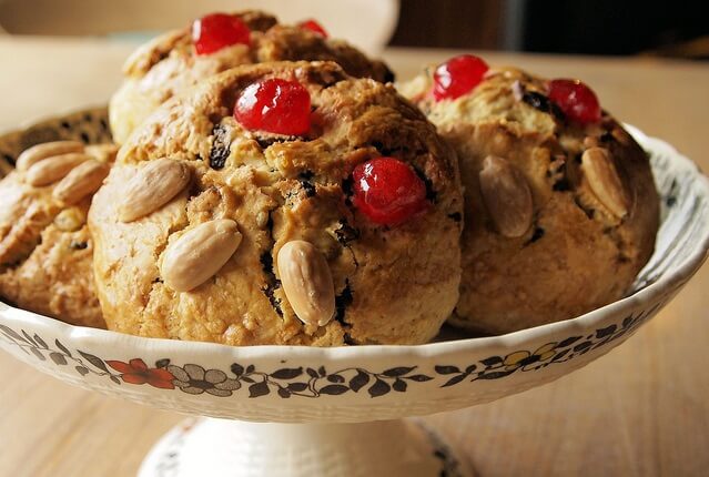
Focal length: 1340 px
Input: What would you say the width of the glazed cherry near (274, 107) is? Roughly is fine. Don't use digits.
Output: two centimetres
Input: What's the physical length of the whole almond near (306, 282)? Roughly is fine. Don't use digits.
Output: two centimetres
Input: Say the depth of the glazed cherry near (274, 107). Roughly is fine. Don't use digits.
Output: thirty-five centimetres
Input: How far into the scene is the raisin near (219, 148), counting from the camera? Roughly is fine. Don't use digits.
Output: thirty-six centimetres
